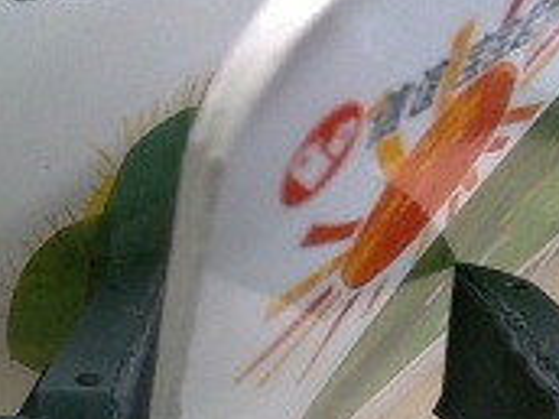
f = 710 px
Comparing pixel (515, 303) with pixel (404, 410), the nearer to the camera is pixel (515, 303).
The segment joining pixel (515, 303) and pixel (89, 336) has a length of 2.0 inches.
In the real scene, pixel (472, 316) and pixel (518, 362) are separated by 0.5 inches, point to point.
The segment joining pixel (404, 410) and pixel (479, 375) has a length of 3.5 inches.
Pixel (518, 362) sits 3.0 inches from the camera.
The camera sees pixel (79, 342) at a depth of 2.9 inches.
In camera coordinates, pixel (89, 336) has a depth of 3.0 inches.
